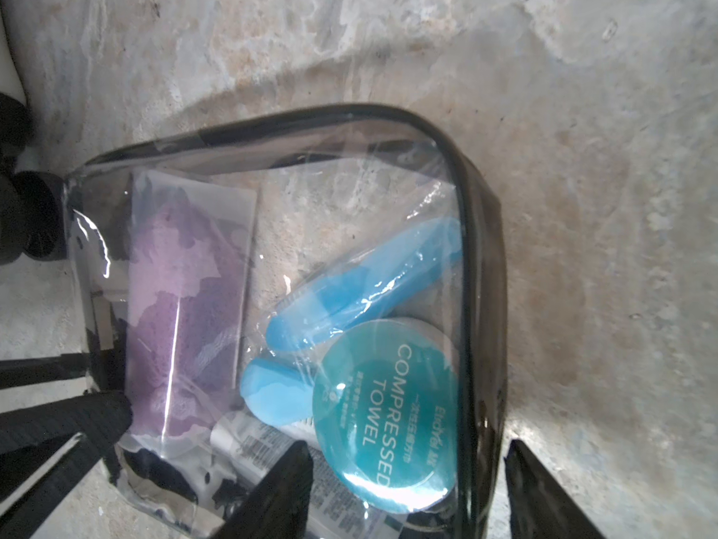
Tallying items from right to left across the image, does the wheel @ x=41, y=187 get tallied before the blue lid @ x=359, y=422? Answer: no
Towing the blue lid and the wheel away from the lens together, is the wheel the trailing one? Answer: no
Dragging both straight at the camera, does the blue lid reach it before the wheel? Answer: yes
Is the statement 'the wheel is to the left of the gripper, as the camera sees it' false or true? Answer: true
